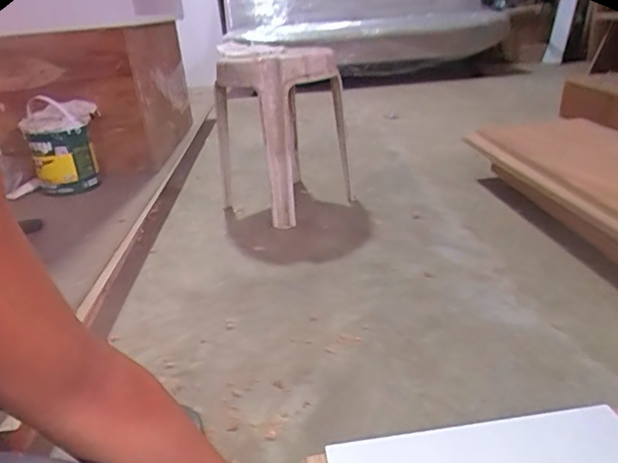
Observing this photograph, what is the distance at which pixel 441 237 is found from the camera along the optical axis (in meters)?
1.296

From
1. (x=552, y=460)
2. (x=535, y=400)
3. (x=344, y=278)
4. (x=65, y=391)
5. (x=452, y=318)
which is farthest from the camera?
(x=344, y=278)

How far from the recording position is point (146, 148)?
1.563 metres

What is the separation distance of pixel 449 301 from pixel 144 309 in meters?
0.620

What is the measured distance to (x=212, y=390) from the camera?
81.3 cm

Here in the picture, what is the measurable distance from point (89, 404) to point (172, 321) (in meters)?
0.646

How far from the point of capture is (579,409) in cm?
66.4

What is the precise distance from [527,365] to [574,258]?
0.441 metres

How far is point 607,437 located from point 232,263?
0.838 metres

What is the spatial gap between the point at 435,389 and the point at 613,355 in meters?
0.303

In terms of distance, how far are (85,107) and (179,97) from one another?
0.636 m

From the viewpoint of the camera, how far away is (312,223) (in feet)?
4.701

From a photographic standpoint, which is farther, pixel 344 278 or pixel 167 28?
pixel 167 28

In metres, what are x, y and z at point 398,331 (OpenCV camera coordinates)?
(0.161, 0.179, 0.915)

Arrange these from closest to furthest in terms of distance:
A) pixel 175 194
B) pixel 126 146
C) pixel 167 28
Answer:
pixel 126 146 → pixel 175 194 → pixel 167 28

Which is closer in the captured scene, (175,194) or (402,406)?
(402,406)

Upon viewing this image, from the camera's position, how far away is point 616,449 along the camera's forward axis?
23.98 inches

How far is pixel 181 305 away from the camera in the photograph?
3.573ft

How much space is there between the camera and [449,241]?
1281mm

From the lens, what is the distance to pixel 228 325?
98.5 centimetres

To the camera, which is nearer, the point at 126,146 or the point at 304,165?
the point at 126,146

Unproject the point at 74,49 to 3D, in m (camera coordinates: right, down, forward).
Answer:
(-0.698, -0.543, 1.518)

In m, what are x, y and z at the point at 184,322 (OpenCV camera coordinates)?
(-0.248, 0.182, 1.017)
